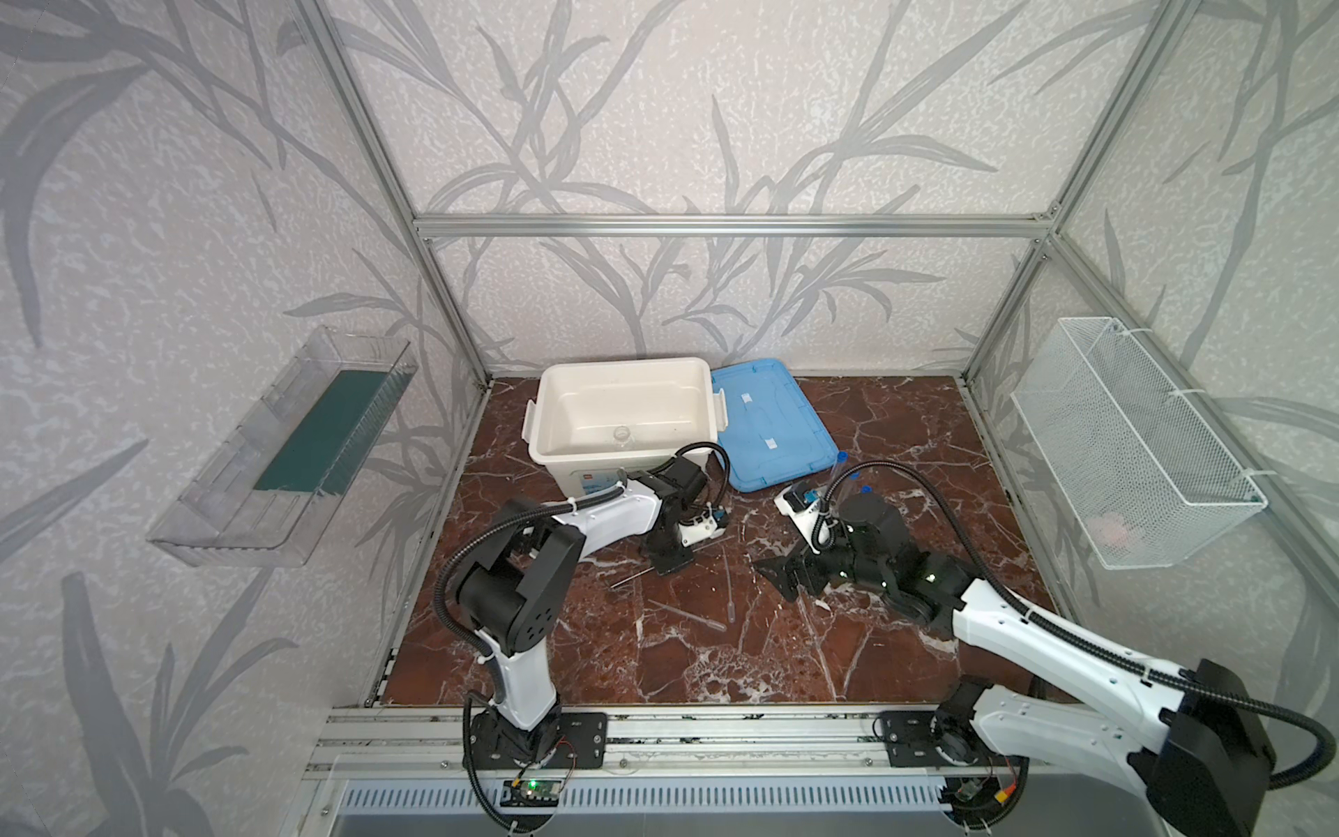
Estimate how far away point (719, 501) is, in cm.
87.9
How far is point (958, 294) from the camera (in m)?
1.12
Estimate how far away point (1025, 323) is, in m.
1.09
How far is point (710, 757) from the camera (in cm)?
74.1
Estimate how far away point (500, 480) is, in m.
1.05
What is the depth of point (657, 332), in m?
1.19
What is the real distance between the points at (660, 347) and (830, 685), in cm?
78.4
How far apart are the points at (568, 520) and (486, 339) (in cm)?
80.8
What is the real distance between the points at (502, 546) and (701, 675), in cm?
46.2
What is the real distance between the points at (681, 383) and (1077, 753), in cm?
78.4
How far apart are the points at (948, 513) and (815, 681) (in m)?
0.38
